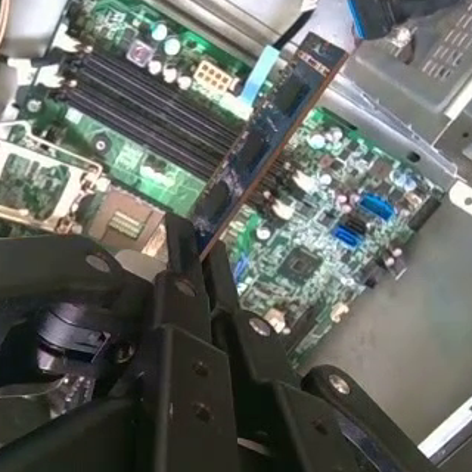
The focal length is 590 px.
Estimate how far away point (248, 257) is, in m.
0.38
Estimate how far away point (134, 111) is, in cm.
32.7
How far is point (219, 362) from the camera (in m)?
0.10
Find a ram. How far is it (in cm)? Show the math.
Pixel: (275, 115)
Opposite edges: (196, 228), (330, 43)
Size in pixels = √((330 - 196)² + (228 - 43)²) = 228 px
Actual size ≈ 5.4 cm
Distance = focal length × actual size / size in pixels = 590 × 5.4 / 228 = 14.0 cm
